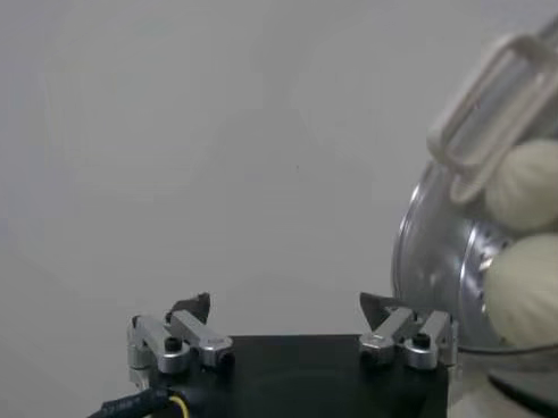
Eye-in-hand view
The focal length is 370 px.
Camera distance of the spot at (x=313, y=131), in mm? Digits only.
577
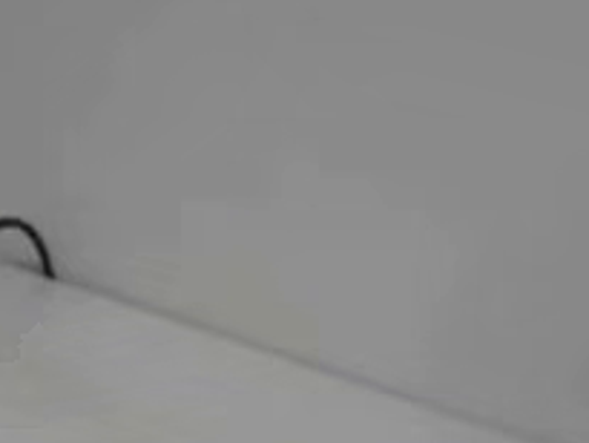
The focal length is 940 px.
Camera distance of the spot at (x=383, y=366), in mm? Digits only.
547
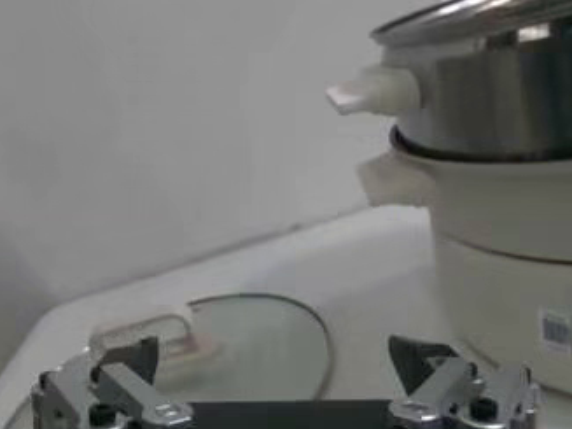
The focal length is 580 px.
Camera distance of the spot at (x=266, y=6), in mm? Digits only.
654
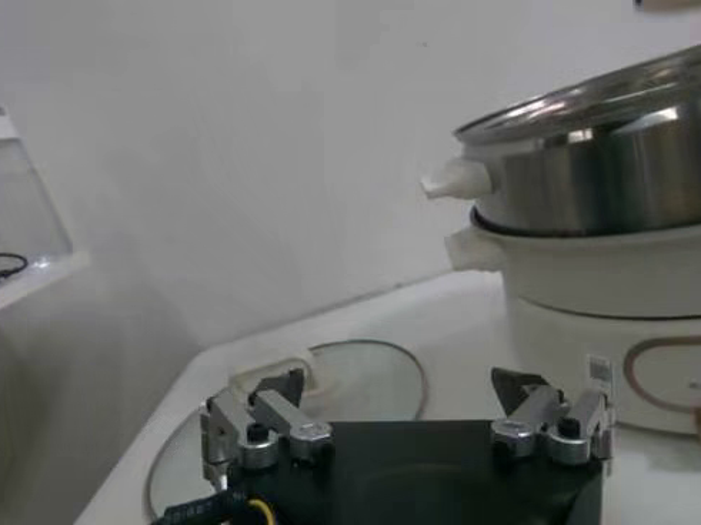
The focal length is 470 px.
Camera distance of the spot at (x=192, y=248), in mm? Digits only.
719
